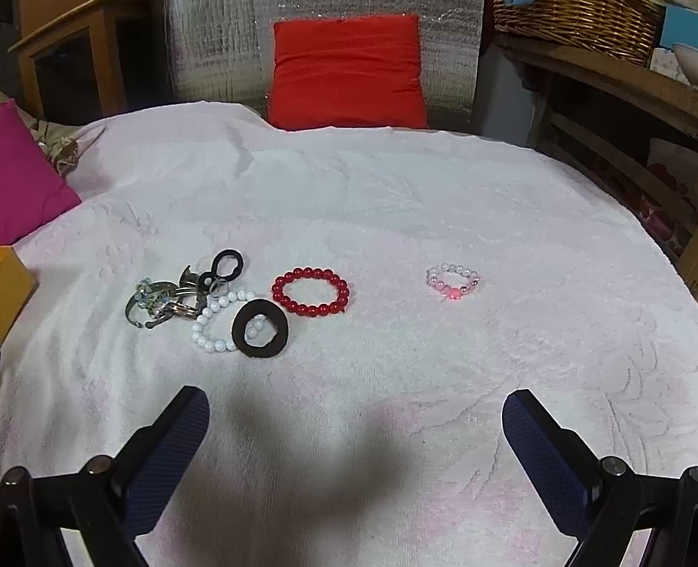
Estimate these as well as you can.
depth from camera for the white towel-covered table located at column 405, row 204 Looks like 424 millimeters.
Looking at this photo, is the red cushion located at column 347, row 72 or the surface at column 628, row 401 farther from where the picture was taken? That's the red cushion located at column 347, row 72.
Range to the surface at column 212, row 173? It's 525 millimeters away.
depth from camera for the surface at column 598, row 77 I'd say 453 millimeters.
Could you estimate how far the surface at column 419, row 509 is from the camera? The depth is 176 millimeters.
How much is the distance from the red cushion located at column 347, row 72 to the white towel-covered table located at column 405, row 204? Roughly 575 millimeters.
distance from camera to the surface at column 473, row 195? Around 450 millimeters.
